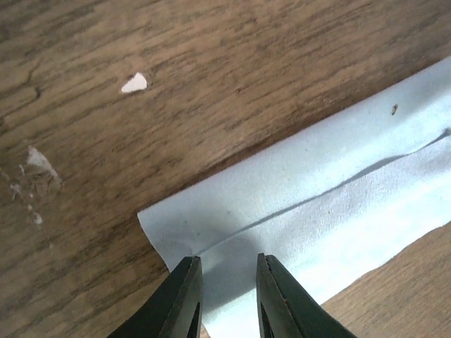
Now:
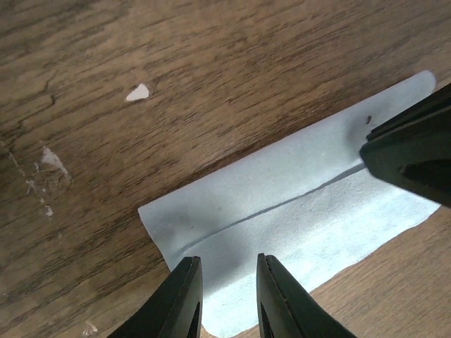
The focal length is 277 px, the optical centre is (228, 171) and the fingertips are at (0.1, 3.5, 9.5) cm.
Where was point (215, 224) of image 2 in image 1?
[223, 229]
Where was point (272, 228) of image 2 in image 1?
[286, 233]
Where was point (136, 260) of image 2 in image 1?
[137, 270]
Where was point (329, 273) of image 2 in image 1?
[349, 279]
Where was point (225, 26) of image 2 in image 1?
[232, 5]
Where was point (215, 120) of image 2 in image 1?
[222, 113]
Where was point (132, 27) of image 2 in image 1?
[126, 8]
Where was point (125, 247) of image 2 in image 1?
[125, 256]
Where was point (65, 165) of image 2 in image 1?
[54, 167]
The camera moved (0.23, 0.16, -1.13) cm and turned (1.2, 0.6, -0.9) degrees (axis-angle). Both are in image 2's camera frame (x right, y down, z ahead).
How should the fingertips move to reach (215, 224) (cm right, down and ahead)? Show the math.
In image 1: (223, 229)
Lens distortion: small
Corrected for the turn = (223, 229) rotated by (-1.2, -0.6, 0.9) degrees = (219, 235)
Shift in y = 235 - 224 = 11 px
Pixels from centre = 235 - 171 = 64 px
Depth = (focal length * move down - pixels from centre * move ahead) / shift = (277 * 0.16 - 64 * (-1.13)) / 11 = (44.32 - (-72.32)) / 11 = 116.64 / 11 = 10.6 cm
Right of the camera = (x - centre x) * depth / focal length = (215 - 228) * 10.6 / 277 = -0.5 cm
Down from the camera = (y - centre y) * depth / focal length = (224 - 171) * 10.6 / 277 = 2.0 cm
Offset = (right, down, depth) - fingertips = (-0.5, 2.0, 10.6) - (0.1, 3.5, 9.5) = (-0.6, -1.5, 1.1) cm
Between the fingers? no
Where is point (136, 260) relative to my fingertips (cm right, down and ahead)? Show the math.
In image 1: (137, 270)
Lens distortion: small
Corrected for the turn = (137, 270) rotated by (-1.2, -0.6, 0.9) degrees = (131, 275)
Shift in y = 275 - 260 = 15 px
Pixels from centre = 275 - 171 = 104 px
Depth = (focal length * move down - pixels from centre * move ahead) / shift = (277 * 0.16 - 104 * (-1.13)) / 15 = (44.32 - (-117.52)) / 15 = 161.84 / 15 = 10.8 cm
Right of the camera = (x - centre x) * depth / focal length = (136 - 228) * 10.8 / 277 = -3.6 cm
Down from the camera = (y - centre y) * depth / focal length = (260 - 171) * 10.8 / 277 = 3.5 cm
Offset = (right, down, depth) - fingertips = (-3.6, 3.5, 10.8) - (0.1, 3.5, 9.5) = (-3.7, 0.0, 1.3) cm
Between the fingers? maybe
